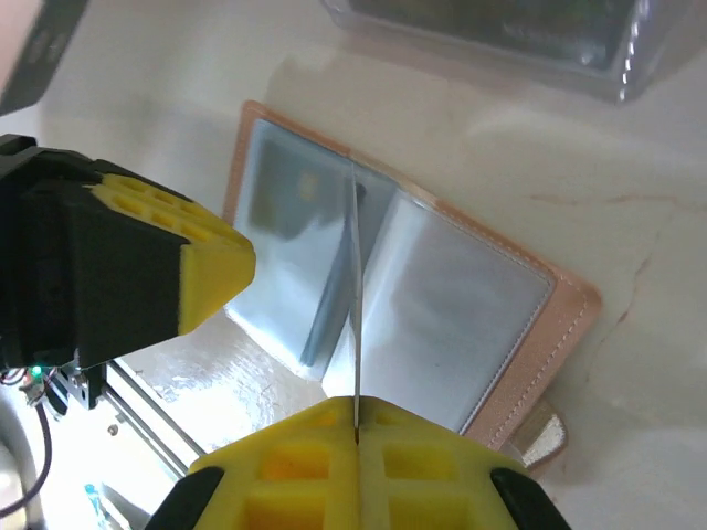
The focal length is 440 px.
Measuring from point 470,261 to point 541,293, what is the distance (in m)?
0.025

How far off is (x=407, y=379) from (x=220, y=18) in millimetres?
178

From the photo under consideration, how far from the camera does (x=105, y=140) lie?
277 mm

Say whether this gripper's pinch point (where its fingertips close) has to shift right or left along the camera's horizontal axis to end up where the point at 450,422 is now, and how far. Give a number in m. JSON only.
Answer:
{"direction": "right", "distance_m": 0.034}

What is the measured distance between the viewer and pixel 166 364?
29.1 centimetres

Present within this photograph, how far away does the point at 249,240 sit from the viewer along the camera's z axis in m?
0.193

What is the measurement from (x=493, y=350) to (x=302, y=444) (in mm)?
93

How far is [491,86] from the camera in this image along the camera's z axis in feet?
0.438

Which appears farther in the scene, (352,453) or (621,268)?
(621,268)

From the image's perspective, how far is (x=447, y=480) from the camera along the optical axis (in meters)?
0.065

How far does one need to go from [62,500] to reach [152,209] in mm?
501

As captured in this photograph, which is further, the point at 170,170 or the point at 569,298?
the point at 170,170

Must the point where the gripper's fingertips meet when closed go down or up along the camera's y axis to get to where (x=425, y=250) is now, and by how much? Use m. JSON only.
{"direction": "up", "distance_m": 0.039}

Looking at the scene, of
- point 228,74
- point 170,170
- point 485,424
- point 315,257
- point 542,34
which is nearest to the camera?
point 542,34

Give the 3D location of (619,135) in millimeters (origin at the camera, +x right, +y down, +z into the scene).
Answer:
(73, -35, 117)

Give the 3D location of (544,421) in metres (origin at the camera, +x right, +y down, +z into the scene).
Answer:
(0.064, 0.052, 0.144)

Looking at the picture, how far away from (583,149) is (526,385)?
0.073 metres

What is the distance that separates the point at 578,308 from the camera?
128mm

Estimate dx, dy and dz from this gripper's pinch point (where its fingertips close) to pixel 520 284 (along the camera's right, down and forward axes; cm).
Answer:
(5.3, -2.7, 4.4)

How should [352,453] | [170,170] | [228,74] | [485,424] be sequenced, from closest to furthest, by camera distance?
[352,453] < [485,424] < [228,74] < [170,170]

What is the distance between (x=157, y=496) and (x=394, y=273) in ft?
0.989

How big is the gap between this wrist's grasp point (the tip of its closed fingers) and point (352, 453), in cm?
2.7

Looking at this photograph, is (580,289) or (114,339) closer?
(580,289)

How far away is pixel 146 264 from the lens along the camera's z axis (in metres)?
0.141

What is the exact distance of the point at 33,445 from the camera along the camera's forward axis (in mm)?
510

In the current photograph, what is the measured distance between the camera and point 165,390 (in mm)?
300

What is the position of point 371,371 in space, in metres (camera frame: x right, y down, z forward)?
(0.008, 0.042, 0.171)
